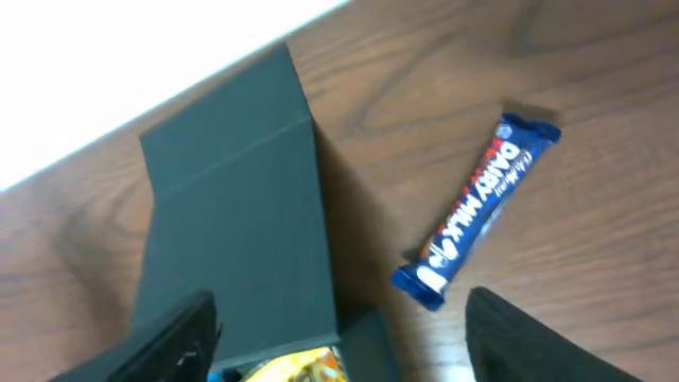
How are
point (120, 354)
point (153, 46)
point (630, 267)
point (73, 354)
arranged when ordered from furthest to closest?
point (73, 354), point (153, 46), point (630, 267), point (120, 354)

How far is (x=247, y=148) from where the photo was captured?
329 millimetres

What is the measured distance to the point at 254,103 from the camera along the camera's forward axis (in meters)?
0.329

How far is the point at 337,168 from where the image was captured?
292mm

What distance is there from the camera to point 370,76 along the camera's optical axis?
285 millimetres

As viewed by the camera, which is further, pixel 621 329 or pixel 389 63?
pixel 389 63

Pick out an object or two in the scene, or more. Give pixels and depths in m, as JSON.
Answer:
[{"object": "lid", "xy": [234, 191], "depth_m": 0.319}, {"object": "Dairy Milk bar", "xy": [477, 213], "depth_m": 0.227}]

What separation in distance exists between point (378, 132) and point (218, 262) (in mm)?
173

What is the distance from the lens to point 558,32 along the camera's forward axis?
0.764ft

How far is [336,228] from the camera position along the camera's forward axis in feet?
0.952

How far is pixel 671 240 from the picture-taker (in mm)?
205

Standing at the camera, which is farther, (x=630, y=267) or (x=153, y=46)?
(x=153, y=46)

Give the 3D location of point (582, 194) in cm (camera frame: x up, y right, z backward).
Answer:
(-0.3, 16.1, -22.3)

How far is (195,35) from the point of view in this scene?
31.8cm

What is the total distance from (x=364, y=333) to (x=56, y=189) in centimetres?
44.7

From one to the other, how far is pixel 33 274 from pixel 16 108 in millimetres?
226

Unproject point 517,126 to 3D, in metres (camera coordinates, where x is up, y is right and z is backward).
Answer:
(0.042, 0.120, -0.228)

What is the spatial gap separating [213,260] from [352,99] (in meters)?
0.182
